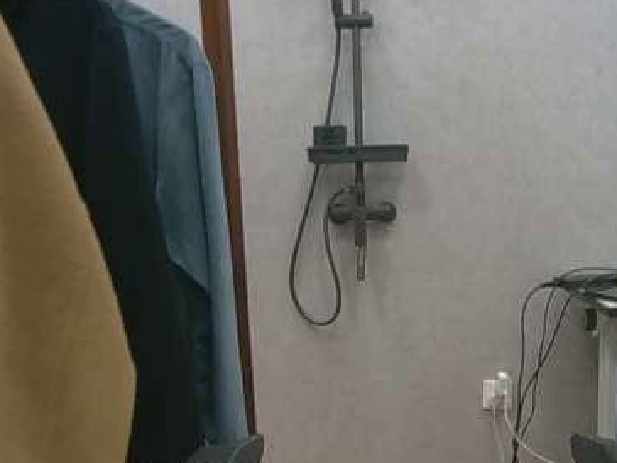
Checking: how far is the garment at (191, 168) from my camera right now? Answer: 0.768m
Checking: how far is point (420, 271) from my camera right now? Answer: 1.915m
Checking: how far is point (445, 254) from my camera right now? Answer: 1.900m
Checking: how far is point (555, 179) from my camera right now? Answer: 1.841m
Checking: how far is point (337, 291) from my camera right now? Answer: 1.955m
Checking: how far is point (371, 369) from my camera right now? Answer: 1.952m
